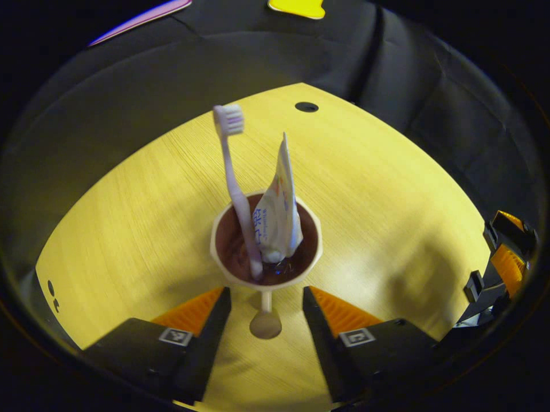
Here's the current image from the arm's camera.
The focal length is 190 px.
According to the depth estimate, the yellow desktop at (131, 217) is 22.0 cm from the camera.
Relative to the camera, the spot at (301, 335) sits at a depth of 16.2 cm.
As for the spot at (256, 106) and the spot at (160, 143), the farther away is the spot at (256, 106).
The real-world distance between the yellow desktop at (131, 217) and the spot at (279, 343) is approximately 28.8 cm.
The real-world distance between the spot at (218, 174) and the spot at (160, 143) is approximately 16.9 cm.
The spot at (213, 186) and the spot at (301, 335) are 25.0 cm apart.
